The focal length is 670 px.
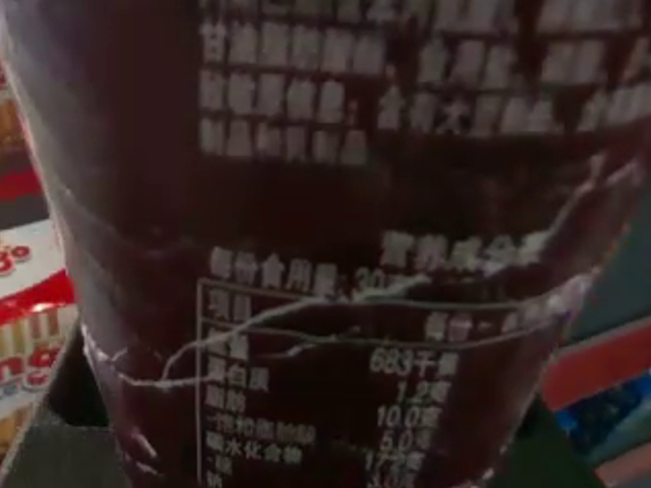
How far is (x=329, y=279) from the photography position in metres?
0.046

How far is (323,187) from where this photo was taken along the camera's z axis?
0.140 feet

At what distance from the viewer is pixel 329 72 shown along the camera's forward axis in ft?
0.130

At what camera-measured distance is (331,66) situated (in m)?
0.040

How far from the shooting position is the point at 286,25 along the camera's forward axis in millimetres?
38

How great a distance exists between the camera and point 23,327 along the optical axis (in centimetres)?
22.6
